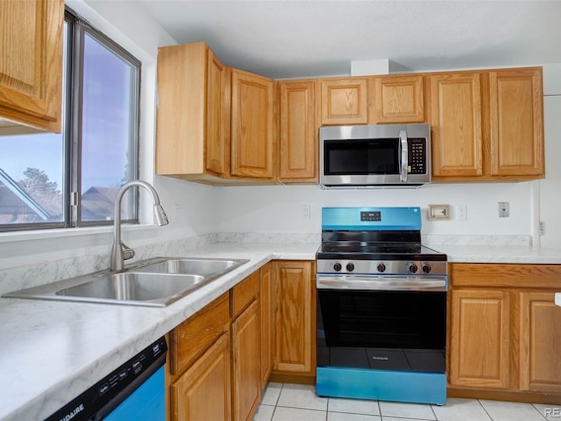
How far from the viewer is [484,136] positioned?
205 centimetres

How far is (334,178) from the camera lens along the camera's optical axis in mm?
2134

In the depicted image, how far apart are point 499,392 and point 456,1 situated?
236 centimetres

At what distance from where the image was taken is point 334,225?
93.9 inches

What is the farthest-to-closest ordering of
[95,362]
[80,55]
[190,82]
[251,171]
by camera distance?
[251,171]
[190,82]
[80,55]
[95,362]

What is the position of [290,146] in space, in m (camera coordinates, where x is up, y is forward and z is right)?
(0.49, 2.27, 0.08)

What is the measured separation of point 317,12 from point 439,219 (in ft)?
5.75

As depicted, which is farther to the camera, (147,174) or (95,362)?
(147,174)

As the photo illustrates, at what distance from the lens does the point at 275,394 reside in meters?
1.95

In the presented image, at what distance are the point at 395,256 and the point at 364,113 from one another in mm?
1060

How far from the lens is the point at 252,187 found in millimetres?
2655

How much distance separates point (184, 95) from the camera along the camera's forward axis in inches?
72.1

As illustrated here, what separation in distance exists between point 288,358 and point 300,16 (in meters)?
2.17

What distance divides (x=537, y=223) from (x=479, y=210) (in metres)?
0.43

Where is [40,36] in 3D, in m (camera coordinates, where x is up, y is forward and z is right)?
(0.47, 0.83, -0.65)

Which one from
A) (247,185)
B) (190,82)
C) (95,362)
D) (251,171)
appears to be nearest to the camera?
(95,362)

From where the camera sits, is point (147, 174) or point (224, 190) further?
point (224, 190)

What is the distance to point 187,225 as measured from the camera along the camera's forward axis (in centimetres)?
221

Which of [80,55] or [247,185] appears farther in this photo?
[247,185]

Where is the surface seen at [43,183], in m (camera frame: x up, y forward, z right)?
(0.11, 1.29, -0.99)

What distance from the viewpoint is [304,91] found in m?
2.25

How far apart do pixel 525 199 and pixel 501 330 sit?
1149 mm

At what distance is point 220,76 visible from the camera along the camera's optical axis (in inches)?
79.3
